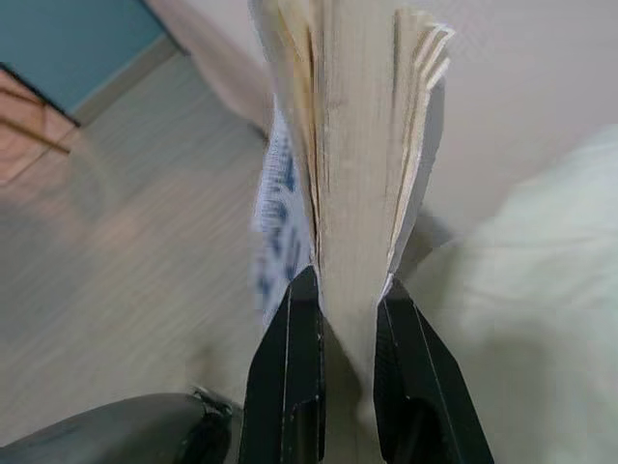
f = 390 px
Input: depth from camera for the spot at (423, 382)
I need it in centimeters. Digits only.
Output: 6.9
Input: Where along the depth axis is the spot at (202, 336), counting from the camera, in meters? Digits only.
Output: 0.927
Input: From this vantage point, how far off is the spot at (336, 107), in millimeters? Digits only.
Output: 83
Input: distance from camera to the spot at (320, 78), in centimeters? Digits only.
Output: 8.3
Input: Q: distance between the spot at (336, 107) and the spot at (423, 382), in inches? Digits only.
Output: 2.2
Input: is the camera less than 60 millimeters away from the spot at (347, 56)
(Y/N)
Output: N.
